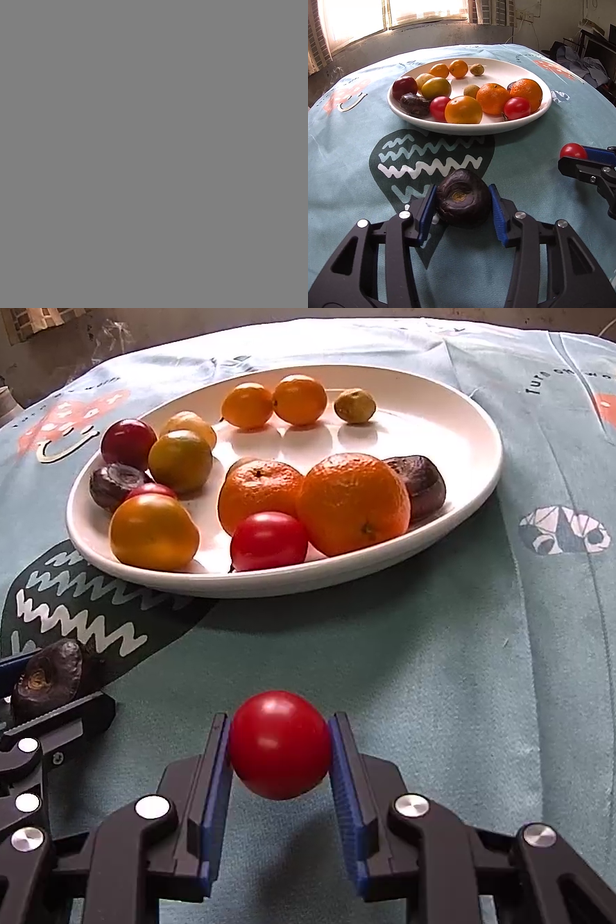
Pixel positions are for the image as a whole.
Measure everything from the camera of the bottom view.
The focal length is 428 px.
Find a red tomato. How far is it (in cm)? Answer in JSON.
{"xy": [279, 745], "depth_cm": 10.4}
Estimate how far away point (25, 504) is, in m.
0.296
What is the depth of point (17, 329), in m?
0.825
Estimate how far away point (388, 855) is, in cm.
6.7
